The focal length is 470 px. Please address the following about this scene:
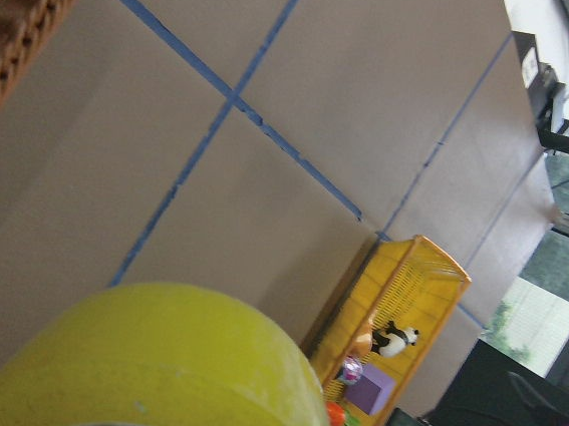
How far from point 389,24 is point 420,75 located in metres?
0.114

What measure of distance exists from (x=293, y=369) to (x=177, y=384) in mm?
41

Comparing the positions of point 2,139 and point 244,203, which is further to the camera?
point 244,203

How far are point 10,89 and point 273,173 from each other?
313mm

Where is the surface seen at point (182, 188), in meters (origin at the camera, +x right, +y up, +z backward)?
(-0.102, 0.024, -0.465)

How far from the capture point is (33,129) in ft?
1.148

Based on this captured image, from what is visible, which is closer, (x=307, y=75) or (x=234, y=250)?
(x=307, y=75)

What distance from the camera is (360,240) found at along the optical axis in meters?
0.735

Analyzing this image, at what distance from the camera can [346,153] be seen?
62.2 cm

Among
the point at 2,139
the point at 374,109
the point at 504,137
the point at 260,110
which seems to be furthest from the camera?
the point at 504,137

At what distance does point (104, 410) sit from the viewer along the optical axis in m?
0.108

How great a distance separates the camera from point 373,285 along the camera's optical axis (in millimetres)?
742

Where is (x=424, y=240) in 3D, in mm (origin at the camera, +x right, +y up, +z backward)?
(218, -42, -731)

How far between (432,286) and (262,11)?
2.210ft

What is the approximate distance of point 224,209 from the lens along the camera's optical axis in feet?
1.694

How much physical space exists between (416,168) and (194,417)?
0.704 m

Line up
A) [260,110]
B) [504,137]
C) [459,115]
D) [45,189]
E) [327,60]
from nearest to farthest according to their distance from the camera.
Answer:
[45,189] < [260,110] < [327,60] < [459,115] < [504,137]

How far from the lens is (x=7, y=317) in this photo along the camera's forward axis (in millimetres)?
395

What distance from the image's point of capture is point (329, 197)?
0.637m

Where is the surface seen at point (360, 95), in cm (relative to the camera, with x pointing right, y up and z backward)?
(9.6, 14.7, -59.2)

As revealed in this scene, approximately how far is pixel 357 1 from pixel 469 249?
2.328ft

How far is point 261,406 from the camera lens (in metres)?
0.112
